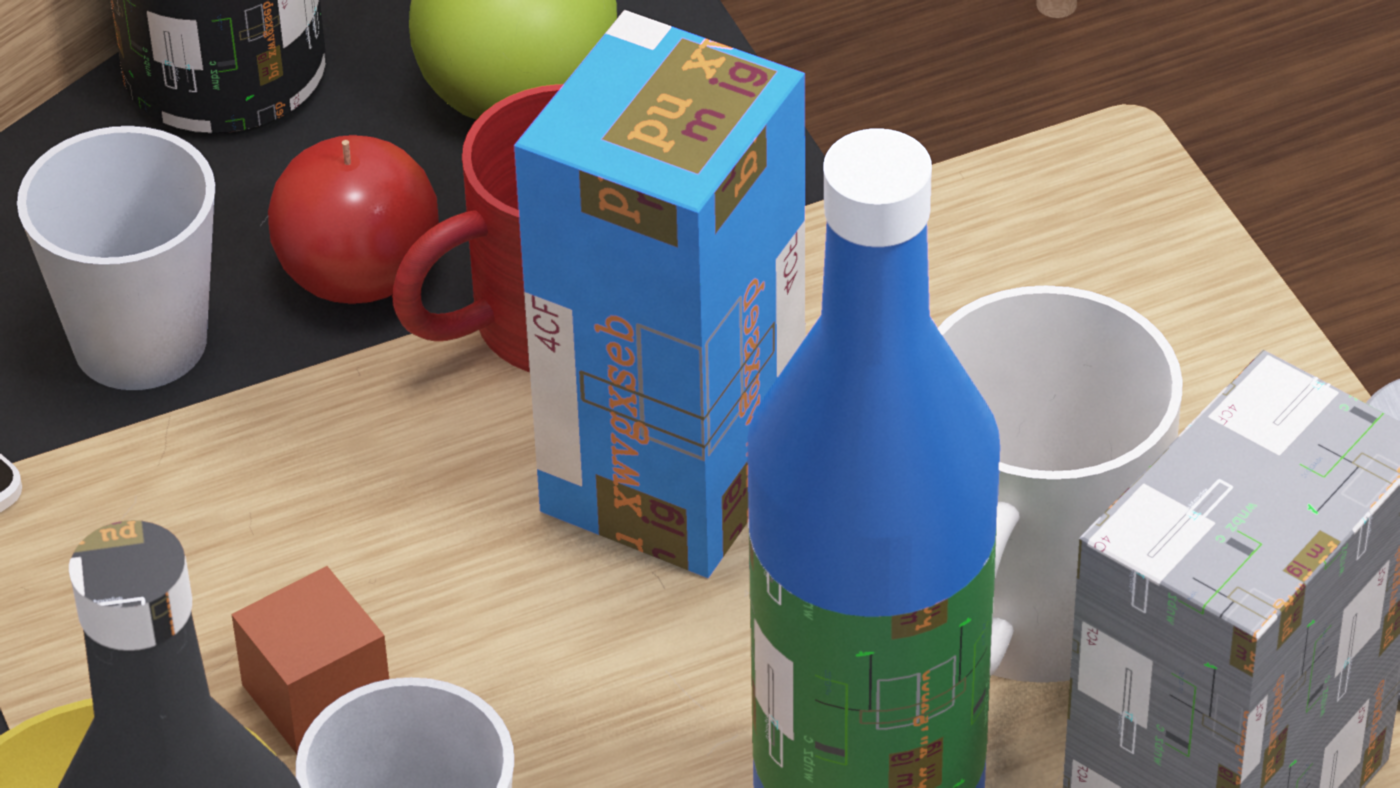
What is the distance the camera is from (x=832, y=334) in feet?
4.151

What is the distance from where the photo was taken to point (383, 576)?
152.6 cm

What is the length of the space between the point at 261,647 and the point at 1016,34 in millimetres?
1640

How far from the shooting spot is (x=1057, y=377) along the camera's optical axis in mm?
1499

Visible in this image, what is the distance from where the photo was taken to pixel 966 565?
4.310 feet

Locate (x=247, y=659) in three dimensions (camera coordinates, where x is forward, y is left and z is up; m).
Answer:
(1.474, 0.152, -0.089)

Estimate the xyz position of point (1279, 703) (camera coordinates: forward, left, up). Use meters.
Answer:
(1.339, -0.177, -0.095)

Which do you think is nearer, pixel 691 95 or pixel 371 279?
pixel 691 95

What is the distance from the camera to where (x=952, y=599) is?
1.320 meters

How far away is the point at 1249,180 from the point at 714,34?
4.114 ft

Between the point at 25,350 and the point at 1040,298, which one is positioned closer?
the point at 1040,298

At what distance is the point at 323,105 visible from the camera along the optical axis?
1.693 metres

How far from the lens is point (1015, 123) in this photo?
9.709ft

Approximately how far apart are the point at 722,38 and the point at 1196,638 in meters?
0.475

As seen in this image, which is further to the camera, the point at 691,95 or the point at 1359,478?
the point at 691,95

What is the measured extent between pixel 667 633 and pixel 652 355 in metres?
0.109

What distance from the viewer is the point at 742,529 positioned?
1.536 meters
